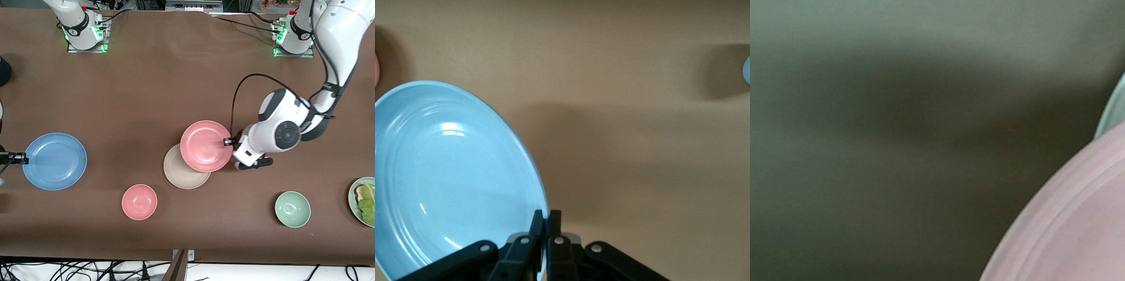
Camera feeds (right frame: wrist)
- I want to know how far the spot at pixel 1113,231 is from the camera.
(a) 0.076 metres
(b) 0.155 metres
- (b) 0.155 metres
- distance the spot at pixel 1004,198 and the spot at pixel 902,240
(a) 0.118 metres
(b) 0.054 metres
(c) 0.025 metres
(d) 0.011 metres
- (b) 0.054 metres
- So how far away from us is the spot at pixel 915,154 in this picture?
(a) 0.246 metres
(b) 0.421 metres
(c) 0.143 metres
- (a) 0.246 metres
